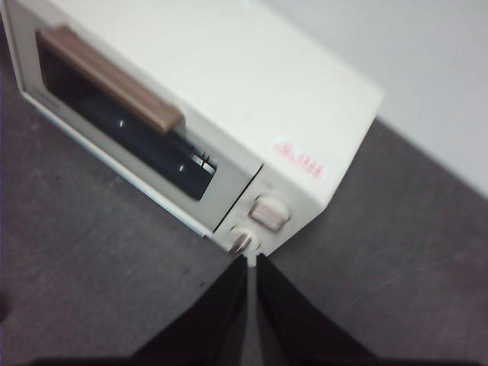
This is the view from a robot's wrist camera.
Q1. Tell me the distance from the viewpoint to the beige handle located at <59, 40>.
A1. Approx. 11.2 inches

